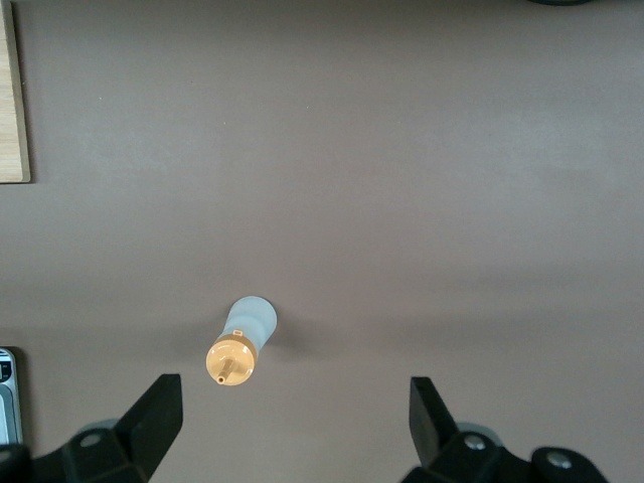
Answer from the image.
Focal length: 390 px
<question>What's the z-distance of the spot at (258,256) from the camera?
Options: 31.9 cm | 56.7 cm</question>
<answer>56.7 cm</answer>
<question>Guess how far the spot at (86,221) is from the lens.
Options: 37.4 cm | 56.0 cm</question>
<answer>56.0 cm</answer>
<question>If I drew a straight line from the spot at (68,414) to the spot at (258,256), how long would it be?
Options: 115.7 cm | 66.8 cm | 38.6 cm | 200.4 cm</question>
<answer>38.6 cm</answer>
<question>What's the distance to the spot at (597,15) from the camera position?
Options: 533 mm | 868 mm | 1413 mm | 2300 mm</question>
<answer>533 mm</answer>
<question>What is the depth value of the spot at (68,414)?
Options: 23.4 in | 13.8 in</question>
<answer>23.4 in</answer>
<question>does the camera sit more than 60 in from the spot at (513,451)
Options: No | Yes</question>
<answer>No</answer>
